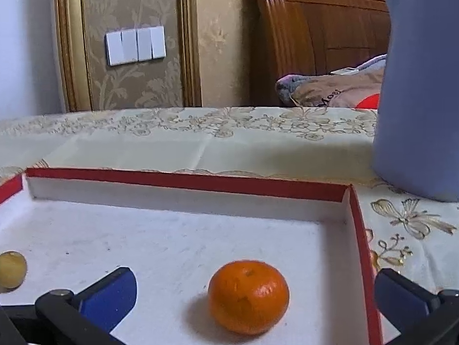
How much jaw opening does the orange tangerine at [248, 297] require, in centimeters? 4 centimeters
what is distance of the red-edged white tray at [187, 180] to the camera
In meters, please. 0.30 meters
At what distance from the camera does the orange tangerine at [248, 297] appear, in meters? 0.18 meters
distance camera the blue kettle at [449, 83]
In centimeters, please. 29 centimeters
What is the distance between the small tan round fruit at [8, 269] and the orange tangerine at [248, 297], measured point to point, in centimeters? 17 centimeters
